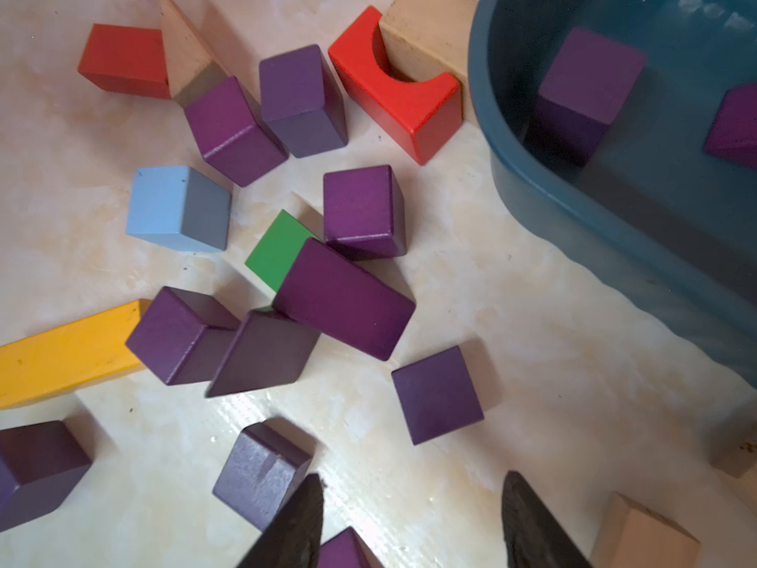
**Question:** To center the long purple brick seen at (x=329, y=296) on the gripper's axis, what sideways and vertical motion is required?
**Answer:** left 0.032 metres, then up 0.027 metres

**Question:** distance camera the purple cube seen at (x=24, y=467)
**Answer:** around 0.153 metres

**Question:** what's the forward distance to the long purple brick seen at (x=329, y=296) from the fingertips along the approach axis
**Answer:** around 0.059 metres

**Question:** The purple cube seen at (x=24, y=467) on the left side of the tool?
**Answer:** yes

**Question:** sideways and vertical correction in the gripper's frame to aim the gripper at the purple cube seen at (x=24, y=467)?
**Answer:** left 0.171 metres, then down 0.044 metres

